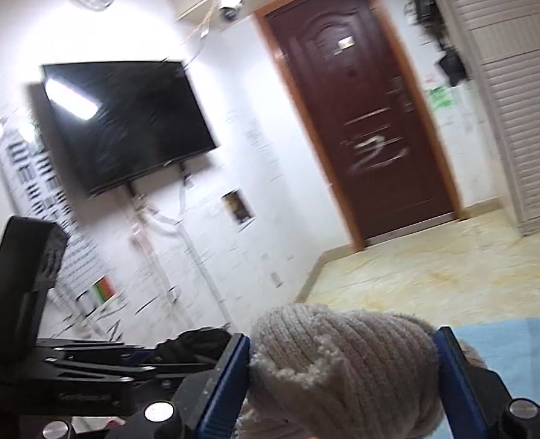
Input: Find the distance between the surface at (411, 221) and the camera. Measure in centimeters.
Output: 266.1
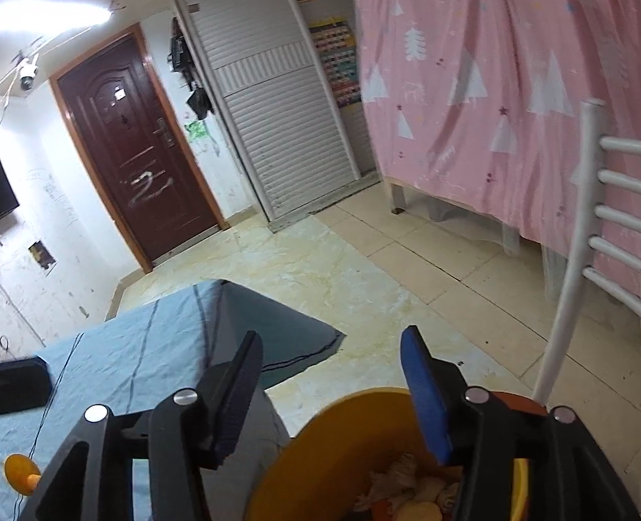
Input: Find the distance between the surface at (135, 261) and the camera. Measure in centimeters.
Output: 250.1
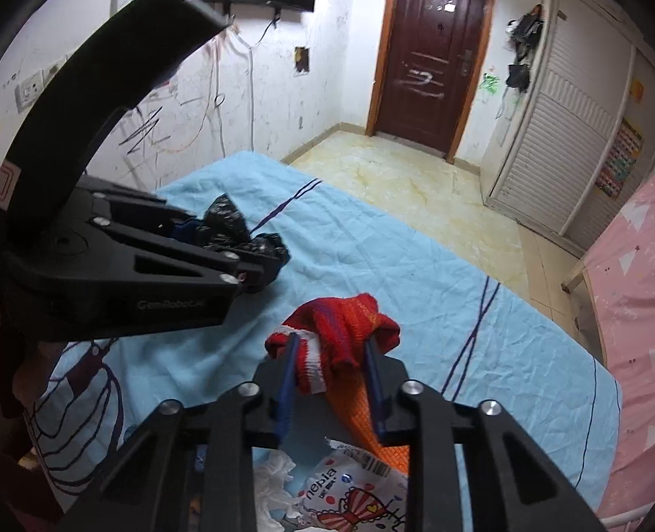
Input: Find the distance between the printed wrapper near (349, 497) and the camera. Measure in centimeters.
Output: 7.3
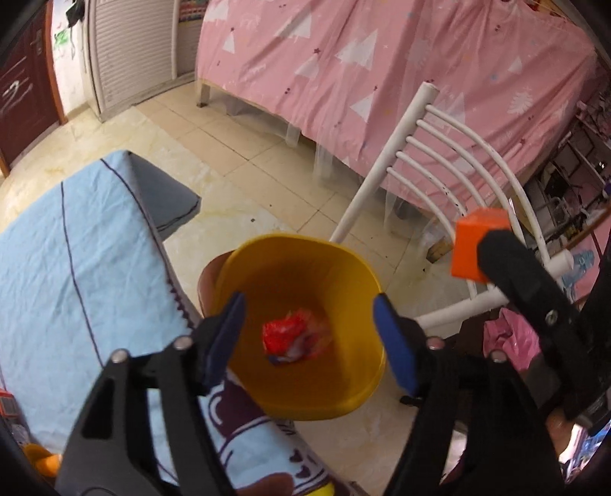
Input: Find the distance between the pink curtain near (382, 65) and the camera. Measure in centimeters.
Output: 77.1
